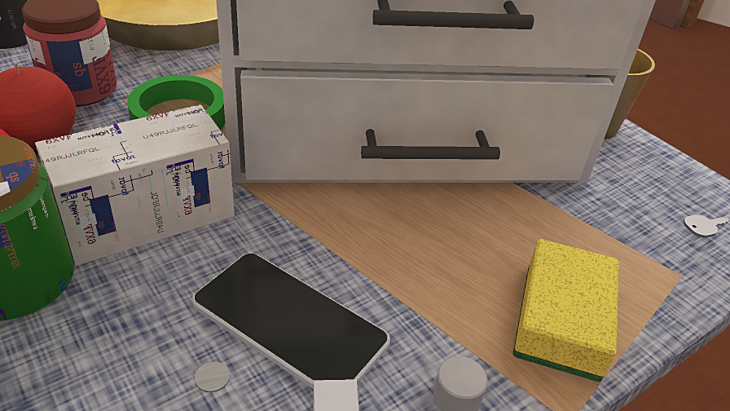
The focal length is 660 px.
From the viewpoint of this photo, the coin near column 212, row 377 is 45.9 centimeters away.
The estimated depth of the point at column 45, row 102 from the camera is 60.0 centimeters.
The distance from the camera to the box near column 138, row 181 is 51.4 centimeters.
The estimated distance from the point at column 392, row 72 to the point at column 114, row 41 is 35.3 centimeters.
Of the cylinder near column 459, row 385 and the point at column 147, row 165, the one with the larger depth is the point at column 147, row 165.
The sponge near column 569, row 311 is at a depth of 48.5 centimeters.
The distance of the cylinder near column 459, row 385 from the point at column 45, row 102 is about 44.5 centimeters.
Along the camera's viewing axis, the point at column 392, row 72 is 76.3 centimeters out.
